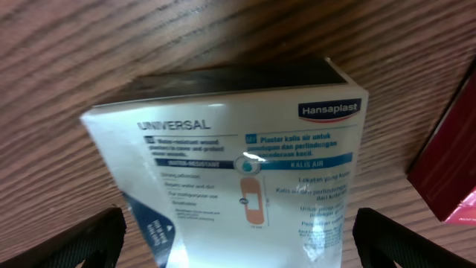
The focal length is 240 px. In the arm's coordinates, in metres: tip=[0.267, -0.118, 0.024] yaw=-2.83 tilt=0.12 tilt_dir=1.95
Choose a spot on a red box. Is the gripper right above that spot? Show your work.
Red box: pixel (442, 175)
Going straight down, the gripper lands at: (235, 221)
Gap right in the picture ≈ 0.090 m
Gap up in the picture ≈ 0.010 m
Picture right, in the arm's axes = (cos(yaw), sin(yaw)) = (cos(-2.83), sin(-2.83)) = (-0.952, -0.307)
Picture up, in the arm's axes = (-sin(yaw), cos(yaw)) = (0.307, -0.952)
Move = gap right × picture right + gap up × picture up = 0.090 × (-0.952, -0.307) + 0.010 × (0.307, -0.952) = (-0.083, -0.037) m
Goal = tip + move = (0.267, -0.118) + (-0.083, -0.037) = (0.184, -0.155) m
Distance to move = √((-0.083)² + (-0.037)²) = 0.091 m
Lined up (within 0.02 m)? 0.091 ≥ 0.02, so no
